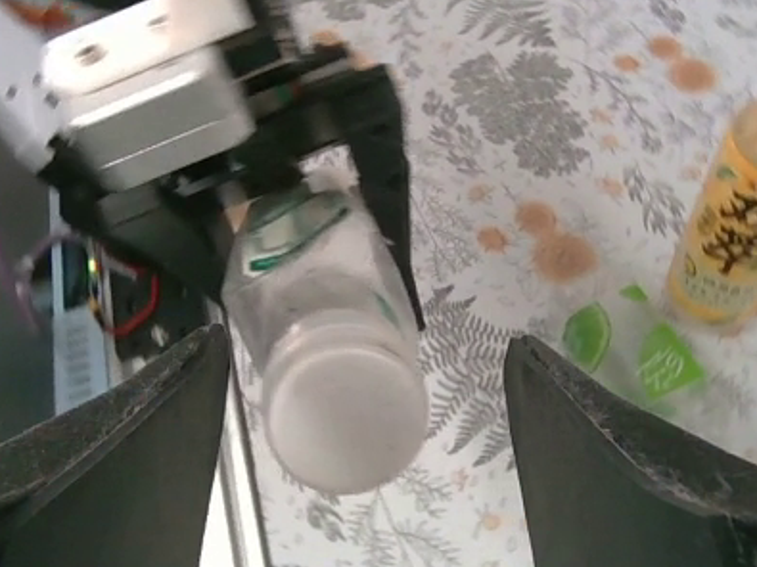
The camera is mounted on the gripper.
Determine the left-right offset of the white cap @ (345, 407) from the fingertips. In cm, please.
=> Left: 0.5 cm.
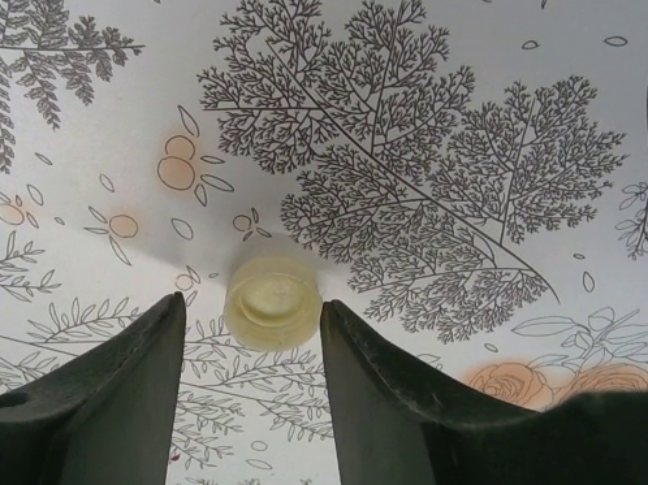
Determine the left-right offset of the pale yellow bottle cap @ (273, 302) from the fingertips. In cm, please.
=> Right: 0.7 cm.
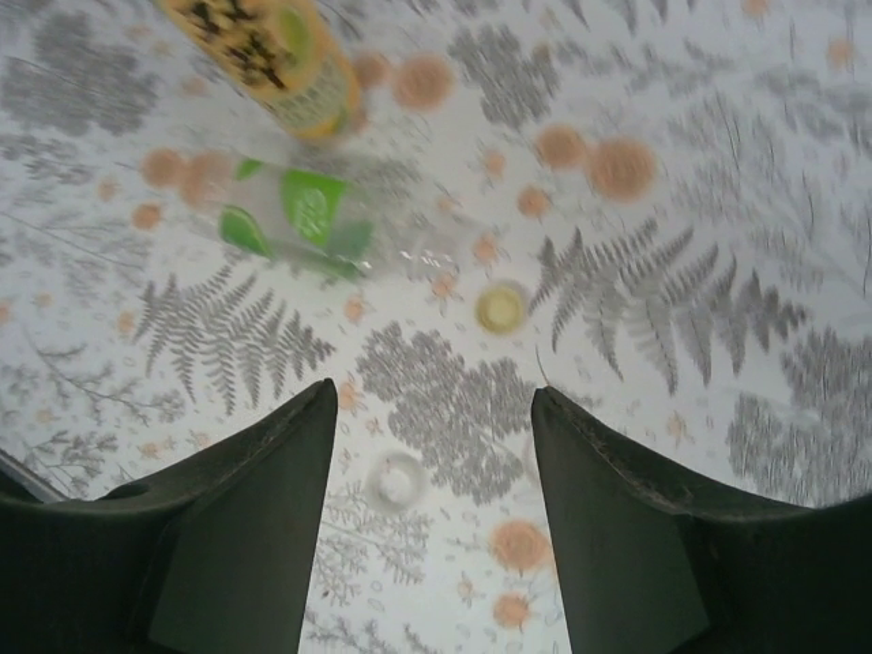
Determine the left-right offset of the slim bottle @ (277, 48) from the fingertips.
A: left: 8.2 cm
B: right: 8.2 cm
=> A: left: 8.2 cm
